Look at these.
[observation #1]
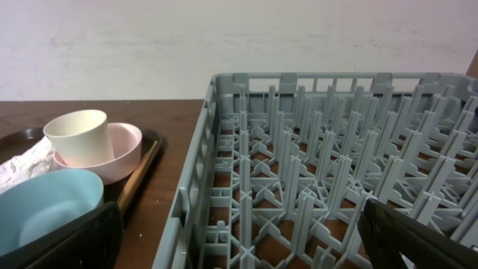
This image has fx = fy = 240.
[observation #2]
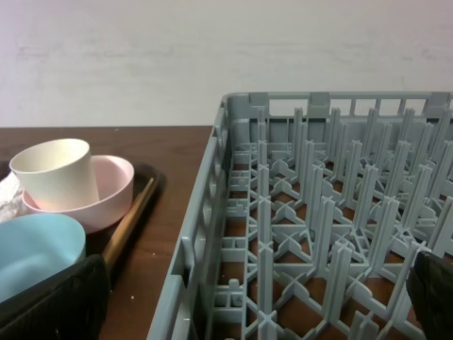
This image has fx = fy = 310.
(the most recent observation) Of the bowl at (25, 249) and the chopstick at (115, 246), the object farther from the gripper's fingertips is the bowl.
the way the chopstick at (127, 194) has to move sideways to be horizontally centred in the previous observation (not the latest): right.
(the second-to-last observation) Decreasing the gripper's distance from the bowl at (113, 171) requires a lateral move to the left.
